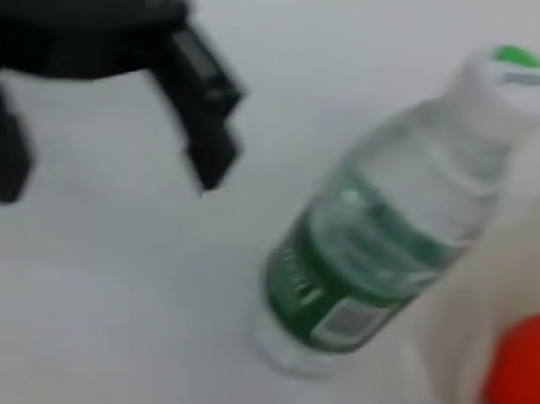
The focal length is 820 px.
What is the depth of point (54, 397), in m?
0.34
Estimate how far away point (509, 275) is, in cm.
41.0
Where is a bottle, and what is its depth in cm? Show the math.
Position in the image: (406, 204)
Opposite edges: (349, 153), (456, 259)
Size in the image = sqrt((456 - 349)^2 + (259 - 153)^2) = 151 px
True size ≈ 5.5 cm
Depth = focal length * true size / size in the image = 820 * 5.5 / 151 = 29.9 cm
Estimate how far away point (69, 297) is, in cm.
36.7
